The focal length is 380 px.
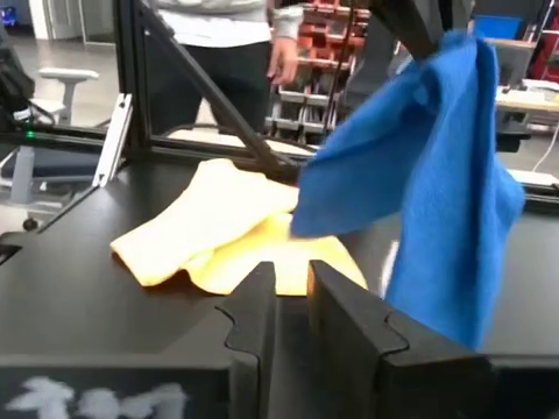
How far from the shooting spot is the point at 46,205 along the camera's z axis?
1.351 m

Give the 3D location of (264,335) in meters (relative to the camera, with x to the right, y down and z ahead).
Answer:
(-0.003, 0.022, 0.064)

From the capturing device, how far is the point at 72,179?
1.318m

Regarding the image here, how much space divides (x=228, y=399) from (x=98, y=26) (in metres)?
5.452

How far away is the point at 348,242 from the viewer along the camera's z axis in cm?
45.4

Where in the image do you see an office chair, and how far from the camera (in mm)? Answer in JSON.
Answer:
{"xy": [68, 76], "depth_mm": 1567}

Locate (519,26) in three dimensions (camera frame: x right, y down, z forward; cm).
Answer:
(235.6, -180.5, 385.7)

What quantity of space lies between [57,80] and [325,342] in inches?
74.67

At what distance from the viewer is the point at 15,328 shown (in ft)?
0.916

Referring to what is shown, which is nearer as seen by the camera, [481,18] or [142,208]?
[142,208]

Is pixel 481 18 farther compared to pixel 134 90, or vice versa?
pixel 481 18

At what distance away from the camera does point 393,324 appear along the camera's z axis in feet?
0.224

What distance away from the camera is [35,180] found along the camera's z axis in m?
1.271

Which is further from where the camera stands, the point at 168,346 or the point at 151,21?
the point at 151,21

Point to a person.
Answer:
(228,35)

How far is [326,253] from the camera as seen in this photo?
0.414 metres

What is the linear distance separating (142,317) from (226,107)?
13.88 inches

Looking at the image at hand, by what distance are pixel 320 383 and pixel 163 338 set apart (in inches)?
4.97

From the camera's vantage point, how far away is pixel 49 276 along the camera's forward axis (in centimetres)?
33.5
